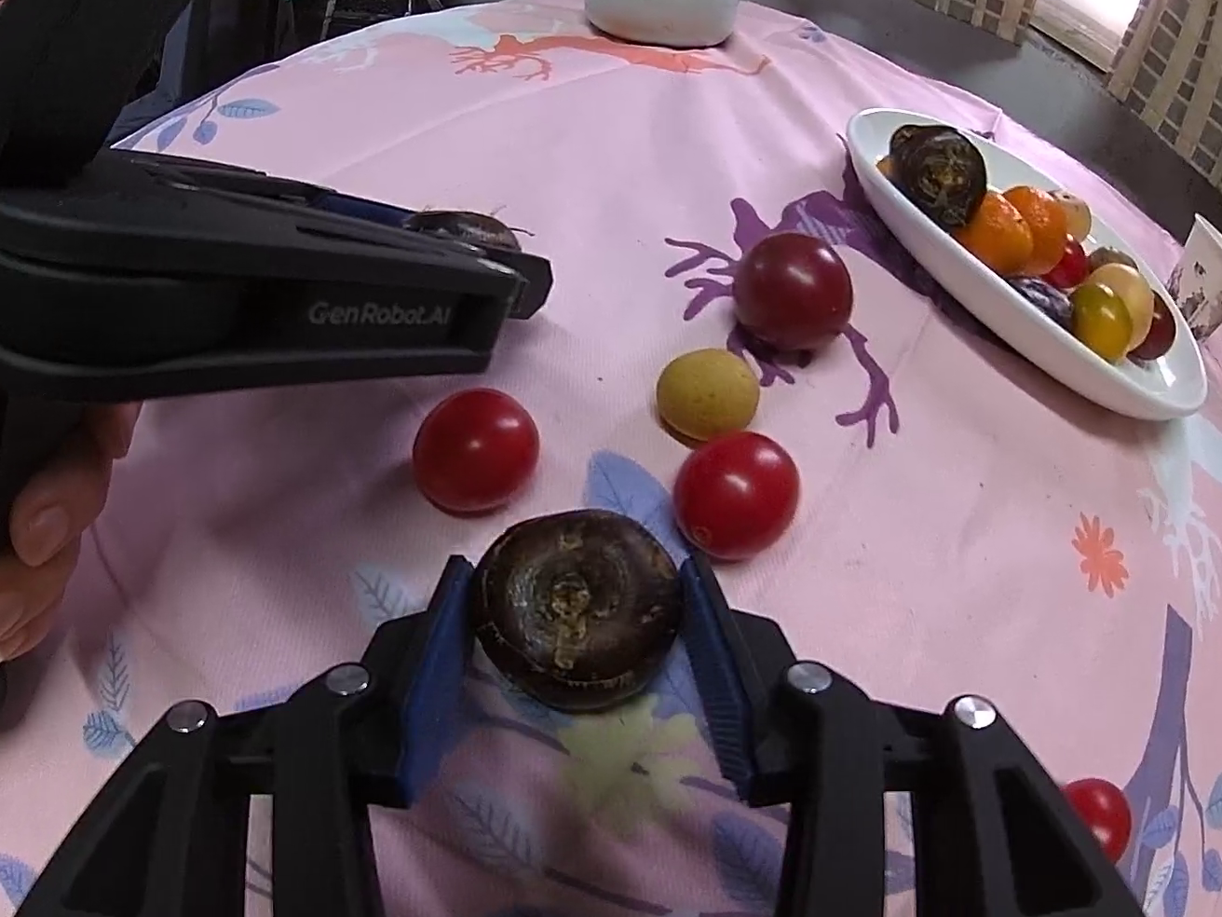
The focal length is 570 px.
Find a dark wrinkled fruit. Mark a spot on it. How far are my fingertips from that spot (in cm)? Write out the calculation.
Where the fingertips would meet: at (586, 583), depth ≈ 12.9 cm
Dark wrinkled fruit: at (576, 600), depth ≈ 10.5 cm
Ahead = object depth − fingertip depth = 10.5 − 12.9 = -2.4 cm
Right of the fingertips ≈ -0.2 cm
Down from the fingertips ≈ -0.3 cm
Total distance = √(ahead² + right² + down²) = √((-2.4)² + (-0.2)² + (-0.3)²) = 2.4 cm
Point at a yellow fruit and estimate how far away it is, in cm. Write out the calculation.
Pixel: (705, 390)
Edges: (658, 407), (756, 378)
Apparent size = √((756 − 658)² + (407 − 378)²) = 102 px
Real size ≈ 2.8 cm
Distance = focal length × real size / apparent size = 570 × 2.8 / 102 = 15.6 cm
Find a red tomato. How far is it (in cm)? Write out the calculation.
Pixel: (736, 491)
Edges: (690, 540), (782, 448)
Apparent size = √((782 − 690)² + (540 − 448)²) = 130 px
Real size ≈ 3.1 cm
Distance = focal length × real size / apparent size = 570 × 3.1 / 130 = 13.6 cm
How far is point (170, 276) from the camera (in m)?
0.049
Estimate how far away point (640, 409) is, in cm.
16.5
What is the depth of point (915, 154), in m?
0.190
